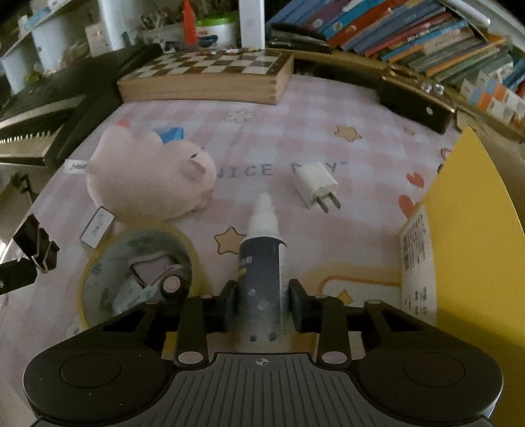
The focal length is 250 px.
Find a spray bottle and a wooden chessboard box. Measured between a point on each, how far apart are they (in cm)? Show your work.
Spray bottle: pixel (263, 295), depth ≈ 12.1 cm
Wooden chessboard box: pixel (259, 76), depth ≈ 28.0 cm
Gap across the image ≈ 23.4 cm
Depth gap = 28.0 - 12.1 = 15.9 cm
Total distance = √(gap across the image² + depth gap²) = √(23.4² + 15.9²) = 28.3 cm
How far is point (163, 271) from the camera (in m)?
0.134
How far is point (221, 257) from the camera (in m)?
0.184
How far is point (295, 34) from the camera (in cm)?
36.5
